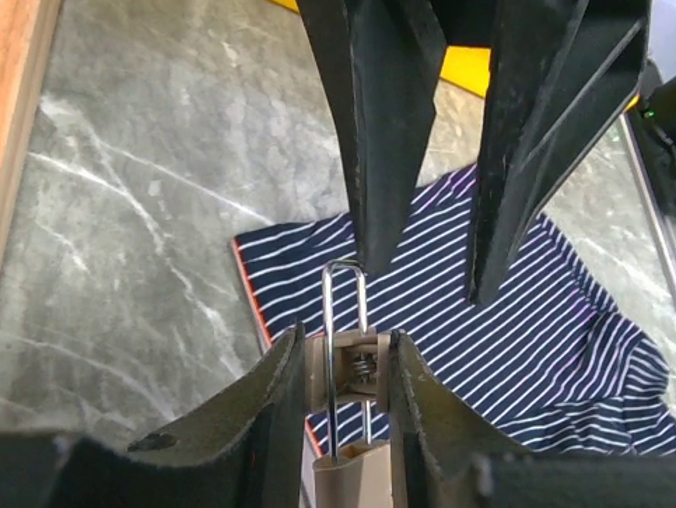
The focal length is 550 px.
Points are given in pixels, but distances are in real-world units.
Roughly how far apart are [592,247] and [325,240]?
22.6 centimetres

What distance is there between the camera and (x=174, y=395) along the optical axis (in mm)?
227

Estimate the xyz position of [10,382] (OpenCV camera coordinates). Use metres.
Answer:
(-0.120, 0.047, 0.205)

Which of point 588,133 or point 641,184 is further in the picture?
point 641,184

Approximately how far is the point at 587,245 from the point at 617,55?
280 millimetres

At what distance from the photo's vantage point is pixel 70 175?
250 mm

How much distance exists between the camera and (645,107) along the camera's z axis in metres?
0.499

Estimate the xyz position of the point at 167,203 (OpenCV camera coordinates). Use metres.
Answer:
(-0.080, -0.023, 0.264)

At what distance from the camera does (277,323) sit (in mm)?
253

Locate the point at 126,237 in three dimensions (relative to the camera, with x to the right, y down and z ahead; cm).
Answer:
(-9.3, -0.7, 24.8)

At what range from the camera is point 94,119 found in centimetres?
26.8

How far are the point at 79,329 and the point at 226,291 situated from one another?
63mm

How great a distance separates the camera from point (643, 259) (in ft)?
1.378

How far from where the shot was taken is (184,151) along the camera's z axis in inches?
11.05

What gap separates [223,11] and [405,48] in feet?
0.733

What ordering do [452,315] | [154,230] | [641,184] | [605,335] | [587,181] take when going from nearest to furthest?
[154,230]
[452,315]
[605,335]
[587,181]
[641,184]

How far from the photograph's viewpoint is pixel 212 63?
12.35 inches

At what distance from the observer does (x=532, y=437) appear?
0.288m

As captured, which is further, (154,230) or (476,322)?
(476,322)

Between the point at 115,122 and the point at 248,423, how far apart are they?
0.744 ft

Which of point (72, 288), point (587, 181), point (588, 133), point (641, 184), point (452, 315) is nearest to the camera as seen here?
point (588, 133)

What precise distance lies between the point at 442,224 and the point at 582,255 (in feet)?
0.418

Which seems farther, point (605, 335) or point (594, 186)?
point (594, 186)
